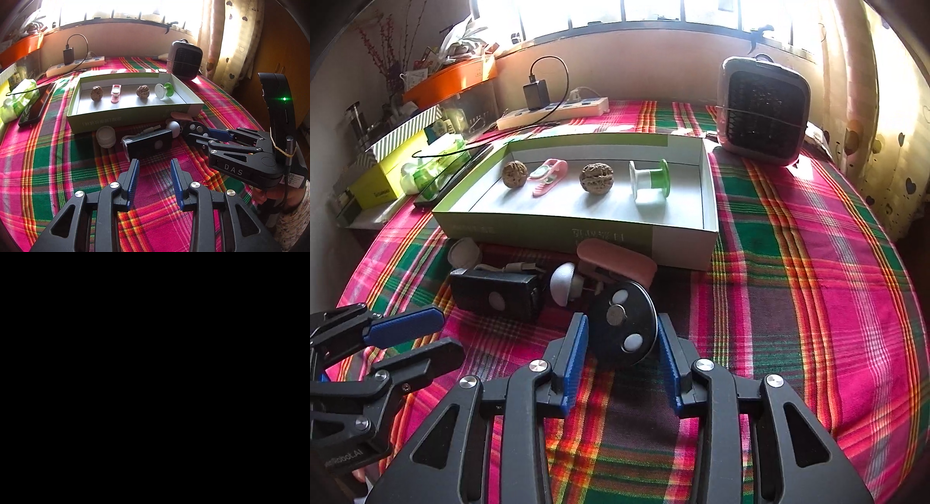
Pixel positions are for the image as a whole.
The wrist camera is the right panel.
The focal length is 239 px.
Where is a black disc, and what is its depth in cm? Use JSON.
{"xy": [620, 337], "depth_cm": 10.8}
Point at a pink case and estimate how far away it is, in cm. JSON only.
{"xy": [616, 257], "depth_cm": 13.7}
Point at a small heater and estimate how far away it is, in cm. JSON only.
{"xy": [761, 110], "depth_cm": 19.5}
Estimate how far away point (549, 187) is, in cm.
22.7
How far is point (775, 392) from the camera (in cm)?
5.6
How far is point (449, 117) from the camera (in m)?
0.41
